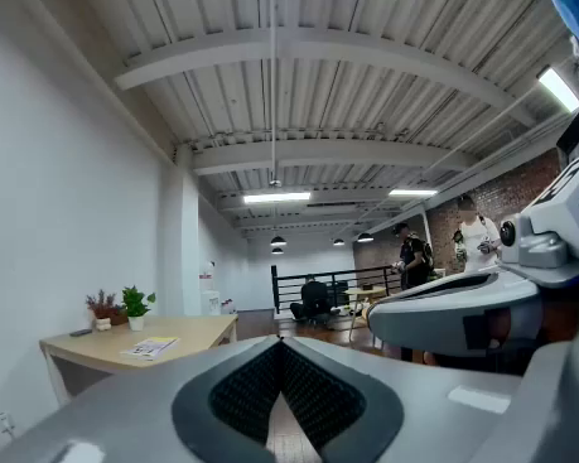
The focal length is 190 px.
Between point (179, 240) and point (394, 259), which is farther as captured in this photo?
point (394, 259)

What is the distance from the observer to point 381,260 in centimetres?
519.2

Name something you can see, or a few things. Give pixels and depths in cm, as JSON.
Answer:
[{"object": "book", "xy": [150, 346], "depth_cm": 66.5}]

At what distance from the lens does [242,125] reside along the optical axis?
7.612 ft

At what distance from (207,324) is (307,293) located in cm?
236.3

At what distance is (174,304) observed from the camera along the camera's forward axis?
1.909 metres

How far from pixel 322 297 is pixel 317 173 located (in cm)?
241.2

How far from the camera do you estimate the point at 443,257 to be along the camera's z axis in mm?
4108

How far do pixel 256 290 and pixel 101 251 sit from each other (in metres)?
4.640

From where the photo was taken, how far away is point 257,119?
224.9cm

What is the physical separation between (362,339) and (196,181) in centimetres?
344.8

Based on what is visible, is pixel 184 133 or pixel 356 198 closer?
pixel 184 133

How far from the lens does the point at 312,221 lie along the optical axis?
536.8cm

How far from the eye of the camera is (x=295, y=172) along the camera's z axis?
366.4 cm

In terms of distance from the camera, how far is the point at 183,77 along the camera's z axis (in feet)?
4.763

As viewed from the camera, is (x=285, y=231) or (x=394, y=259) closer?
(x=394, y=259)

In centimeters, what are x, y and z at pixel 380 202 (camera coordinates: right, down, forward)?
(241.3, -78.3, 481.1)

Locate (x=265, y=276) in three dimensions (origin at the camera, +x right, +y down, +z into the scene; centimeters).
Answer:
(-71.1, 135.9, 550.6)
